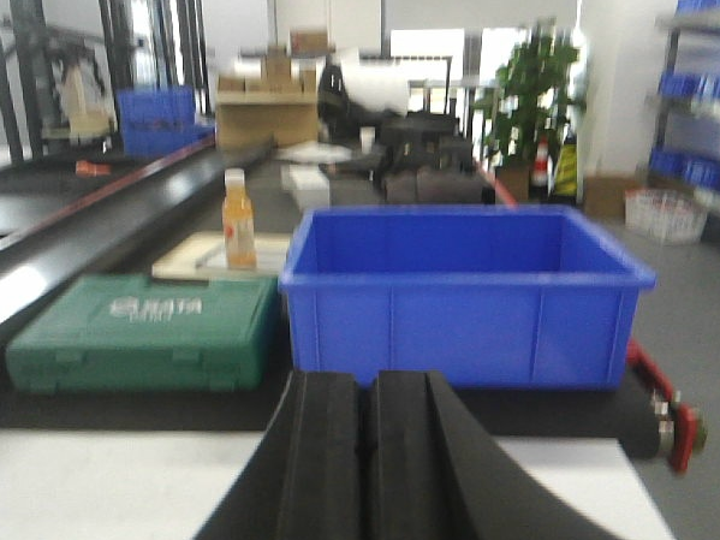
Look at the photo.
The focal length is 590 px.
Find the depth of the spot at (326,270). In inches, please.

42.5 inches

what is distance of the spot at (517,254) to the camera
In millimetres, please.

1070 millimetres

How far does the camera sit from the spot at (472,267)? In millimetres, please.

1081 millimetres

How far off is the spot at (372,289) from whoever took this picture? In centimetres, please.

75.9 centimetres

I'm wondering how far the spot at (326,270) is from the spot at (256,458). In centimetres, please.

98.9 centimetres

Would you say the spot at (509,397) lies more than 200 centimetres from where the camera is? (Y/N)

N

